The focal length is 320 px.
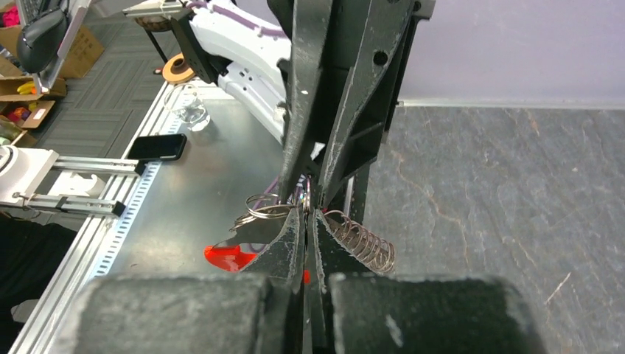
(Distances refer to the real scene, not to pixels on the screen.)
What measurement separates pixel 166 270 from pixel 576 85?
3.077 feet

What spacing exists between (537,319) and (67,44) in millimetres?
802

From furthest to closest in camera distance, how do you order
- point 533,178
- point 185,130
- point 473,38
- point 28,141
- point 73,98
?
point 73,98 → point 28,141 → point 185,130 → point 473,38 → point 533,178

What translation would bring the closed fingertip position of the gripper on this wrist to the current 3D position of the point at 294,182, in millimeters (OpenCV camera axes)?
(-6, -15, 0)

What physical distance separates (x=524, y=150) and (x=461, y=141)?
11.6 centimetres

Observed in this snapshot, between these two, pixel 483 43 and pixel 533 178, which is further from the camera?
pixel 483 43

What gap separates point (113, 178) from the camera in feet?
2.53

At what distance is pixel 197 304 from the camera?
0.106ft

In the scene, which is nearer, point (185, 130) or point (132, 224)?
point (132, 224)

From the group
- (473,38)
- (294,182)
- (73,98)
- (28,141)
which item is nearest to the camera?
(294,182)

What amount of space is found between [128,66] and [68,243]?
2.06 meters

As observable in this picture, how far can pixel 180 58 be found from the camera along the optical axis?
94.7 cm

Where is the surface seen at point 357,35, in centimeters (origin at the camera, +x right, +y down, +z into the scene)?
(2.4, -7.6, 16.9)

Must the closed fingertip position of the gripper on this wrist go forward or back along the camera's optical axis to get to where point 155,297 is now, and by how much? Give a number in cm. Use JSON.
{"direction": "back", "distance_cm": 11.7}

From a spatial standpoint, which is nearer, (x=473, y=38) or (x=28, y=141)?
(x=473, y=38)

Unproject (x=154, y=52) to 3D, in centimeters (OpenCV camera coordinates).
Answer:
(-125.1, -99.6, 251.6)

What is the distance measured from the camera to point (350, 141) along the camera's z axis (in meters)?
0.16

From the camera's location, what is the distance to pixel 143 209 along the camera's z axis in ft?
2.33

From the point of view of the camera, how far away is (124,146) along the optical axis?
6.599 ft

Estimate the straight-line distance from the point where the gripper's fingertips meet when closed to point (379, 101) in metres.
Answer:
0.08

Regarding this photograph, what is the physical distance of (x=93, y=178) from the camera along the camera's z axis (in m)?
0.77

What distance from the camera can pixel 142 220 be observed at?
696 millimetres

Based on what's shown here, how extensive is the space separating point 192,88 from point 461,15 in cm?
69.2

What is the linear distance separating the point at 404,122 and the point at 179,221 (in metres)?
0.54

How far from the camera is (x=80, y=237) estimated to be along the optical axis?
0.70 m

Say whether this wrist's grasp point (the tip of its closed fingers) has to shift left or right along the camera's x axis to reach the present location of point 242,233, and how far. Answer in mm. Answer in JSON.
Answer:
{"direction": "left", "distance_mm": 33}

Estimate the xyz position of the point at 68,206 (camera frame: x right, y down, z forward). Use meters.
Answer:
(-0.559, 0.067, 0.724)
